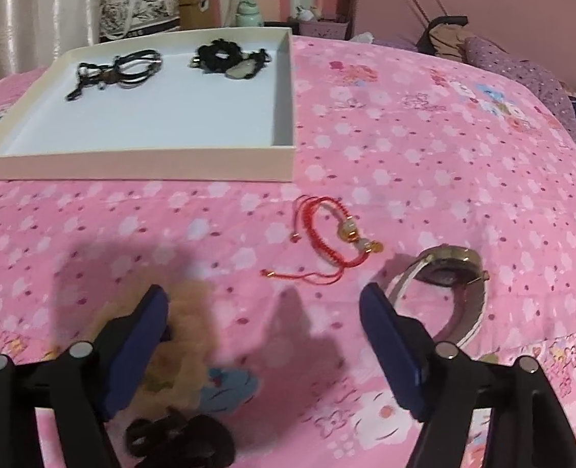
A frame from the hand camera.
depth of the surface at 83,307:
0.168 m.
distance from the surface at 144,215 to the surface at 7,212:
0.153 m.
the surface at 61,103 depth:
0.294 m.
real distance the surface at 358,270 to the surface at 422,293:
0.046 m.
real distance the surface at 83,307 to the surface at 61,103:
0.289 m.
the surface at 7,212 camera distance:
0.203 m.
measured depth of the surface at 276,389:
0.153 m.
